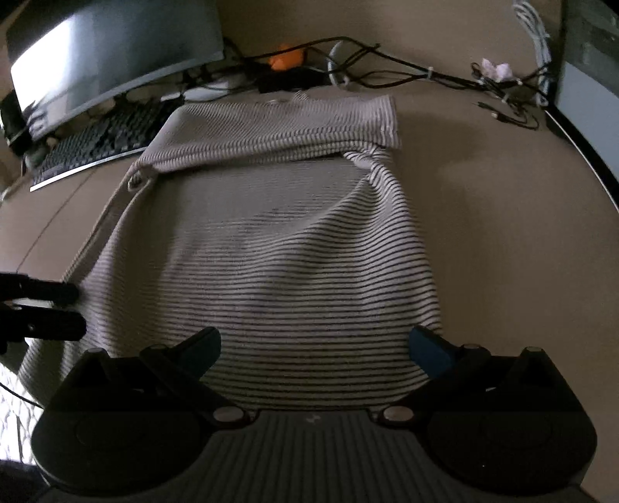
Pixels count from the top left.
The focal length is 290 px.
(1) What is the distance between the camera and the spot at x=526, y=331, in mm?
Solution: 141mm.
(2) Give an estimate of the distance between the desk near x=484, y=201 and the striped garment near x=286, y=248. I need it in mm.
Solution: 168mm.
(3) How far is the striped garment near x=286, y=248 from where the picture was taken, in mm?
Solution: 186mm.
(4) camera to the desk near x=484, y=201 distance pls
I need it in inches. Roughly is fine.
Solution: 8in.
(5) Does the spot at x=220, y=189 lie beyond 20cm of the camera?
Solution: Yep.
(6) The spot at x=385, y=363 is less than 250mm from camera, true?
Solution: Yep.
